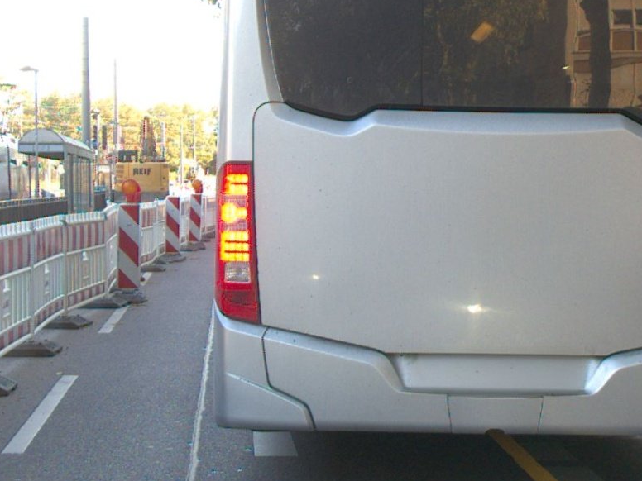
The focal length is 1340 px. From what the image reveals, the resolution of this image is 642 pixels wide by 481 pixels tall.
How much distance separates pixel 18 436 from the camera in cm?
794

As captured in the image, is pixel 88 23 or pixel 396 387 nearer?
pixel 396 387

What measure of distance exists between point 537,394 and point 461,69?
1393 millimetres

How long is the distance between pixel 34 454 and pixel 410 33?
3.23m

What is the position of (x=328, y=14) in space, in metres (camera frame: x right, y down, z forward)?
(0.03, -0.95, 5.85)

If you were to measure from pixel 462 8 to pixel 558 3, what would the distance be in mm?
441

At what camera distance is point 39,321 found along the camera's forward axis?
11.9m

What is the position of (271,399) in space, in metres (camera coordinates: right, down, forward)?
(-0.21, 0.66, 5.88)

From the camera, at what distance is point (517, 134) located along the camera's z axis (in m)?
5.77

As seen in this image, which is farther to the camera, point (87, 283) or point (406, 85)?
point (87, 283)

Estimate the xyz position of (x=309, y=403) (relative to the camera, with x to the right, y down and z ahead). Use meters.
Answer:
(-0.05, 0.68, 5.88)

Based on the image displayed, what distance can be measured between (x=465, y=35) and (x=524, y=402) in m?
1.55

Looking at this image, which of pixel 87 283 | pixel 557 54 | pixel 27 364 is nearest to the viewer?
pixel 557 54

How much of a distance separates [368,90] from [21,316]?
6182 millimetres

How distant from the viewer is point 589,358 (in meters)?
5.91

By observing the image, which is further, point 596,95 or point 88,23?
point 88,23

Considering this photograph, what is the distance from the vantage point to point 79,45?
58.6m

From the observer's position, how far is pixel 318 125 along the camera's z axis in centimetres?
584

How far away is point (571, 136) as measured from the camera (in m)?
5.83

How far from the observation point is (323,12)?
5.84 m

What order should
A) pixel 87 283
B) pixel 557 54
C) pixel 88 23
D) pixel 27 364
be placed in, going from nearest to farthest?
pixel 557 54 → pixel 27 364 → pixel 87 283 → pixel 88 23

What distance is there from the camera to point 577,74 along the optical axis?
19.1ft

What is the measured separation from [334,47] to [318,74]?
0.46 feet
